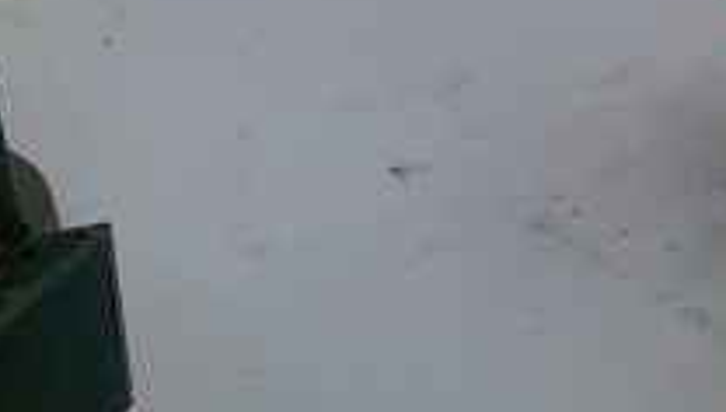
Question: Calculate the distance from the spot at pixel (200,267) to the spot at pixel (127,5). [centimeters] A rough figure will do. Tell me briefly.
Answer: roughly 20cm

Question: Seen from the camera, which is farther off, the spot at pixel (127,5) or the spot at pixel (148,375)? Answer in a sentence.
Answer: The spot at pixel (127,5) is the farther one.

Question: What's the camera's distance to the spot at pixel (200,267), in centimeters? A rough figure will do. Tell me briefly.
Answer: Around 20cm.

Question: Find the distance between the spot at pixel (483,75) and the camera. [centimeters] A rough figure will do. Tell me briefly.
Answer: Somewhere near 32cm.

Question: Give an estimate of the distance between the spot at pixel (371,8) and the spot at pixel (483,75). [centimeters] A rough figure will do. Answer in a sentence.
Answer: It's about 9cm.

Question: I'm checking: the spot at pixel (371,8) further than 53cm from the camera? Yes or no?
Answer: No

